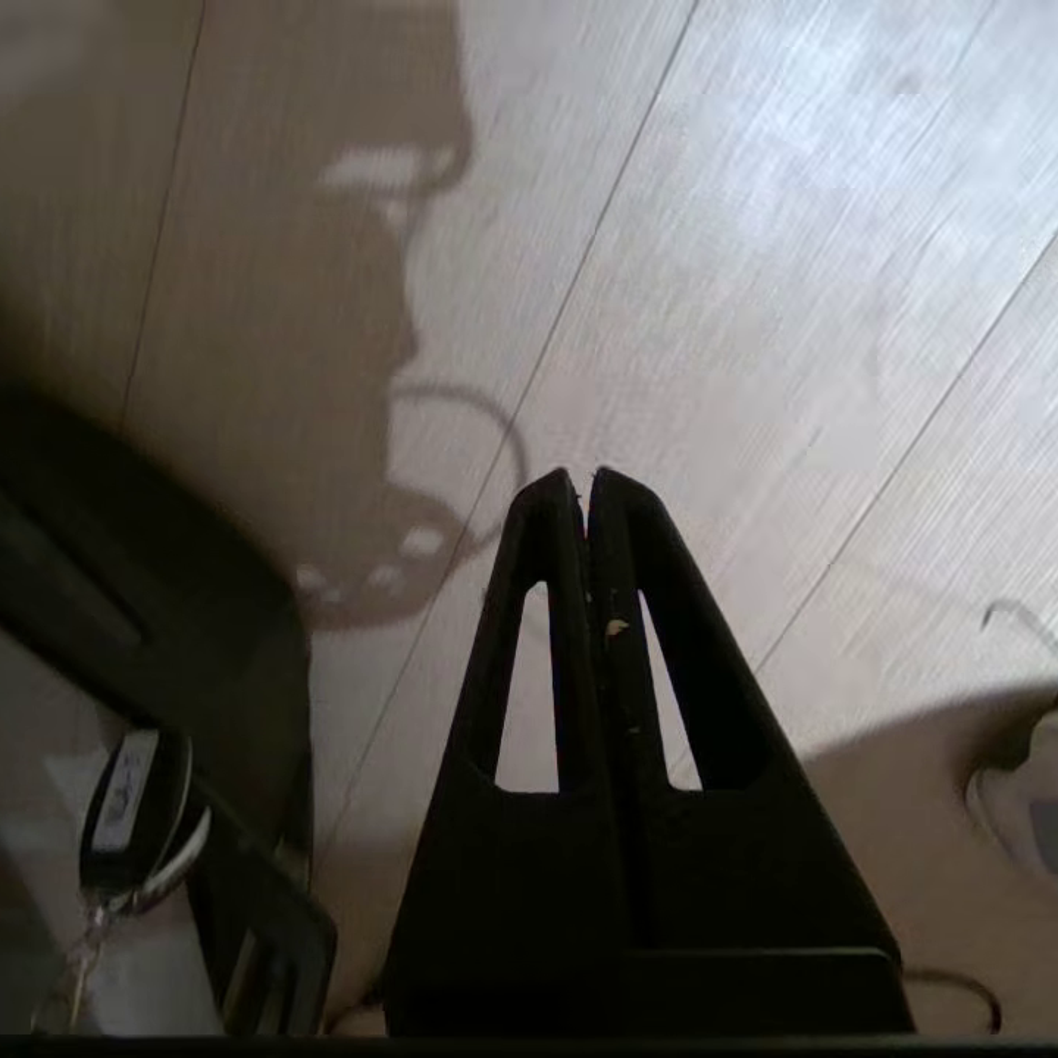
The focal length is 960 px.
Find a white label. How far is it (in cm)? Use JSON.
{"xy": [138, 744], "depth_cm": 32.3}
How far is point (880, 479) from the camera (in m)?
0.535
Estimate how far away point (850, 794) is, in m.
0.663
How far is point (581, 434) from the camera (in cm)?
53.3
